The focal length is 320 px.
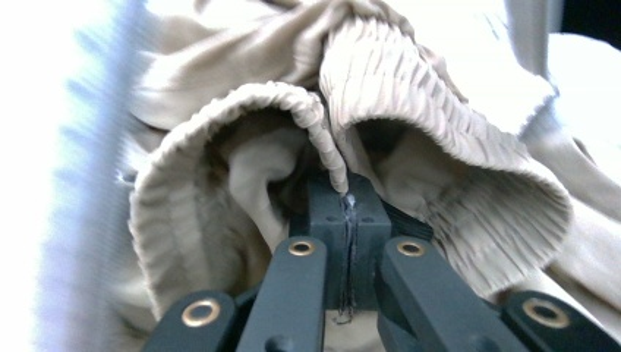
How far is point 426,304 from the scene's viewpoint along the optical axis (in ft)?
0.188

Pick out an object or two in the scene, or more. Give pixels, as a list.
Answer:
- garment (330, 147)

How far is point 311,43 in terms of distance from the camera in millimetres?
93

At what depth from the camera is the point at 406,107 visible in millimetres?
78
